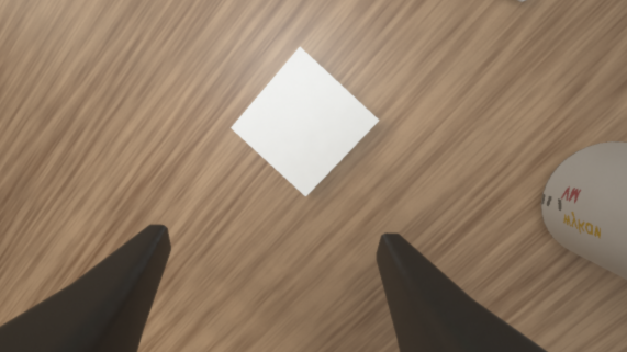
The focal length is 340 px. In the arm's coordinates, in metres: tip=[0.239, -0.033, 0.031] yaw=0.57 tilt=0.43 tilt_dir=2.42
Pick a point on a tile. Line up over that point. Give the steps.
Tile: pixel (304, 122)
Spot straight below the gripper: (293, 194)
Offset right in the picture ≈ 0.005 m
Offset up in the picture ≈ 0.045 m
Picture right, in the arm's axes = (cos(yaw), sin(yaw)) = (cos(0.57), sin(0.57)) = (0.842, 0.540)
Picture up, in the arm's axes = (-sin(yaw), cos(yaw)) = (-0.540, 0.842)
Move = offset right · picture right + offset up · picture up = 0.005 · (0.842, 0.540) + 0.045 · (-0.540, 0.842) = (-0.020, 0.041) m
Target = tip + move = (0.239, -0.033) + (-0.020, 0.041) = (0.219, 0.008) m
Length of the move = √((-0.020)² + 0.041²) = 0.046 m
Lined up before moving (within 0.02 m)? 0.046 ≥ 0.02, so no
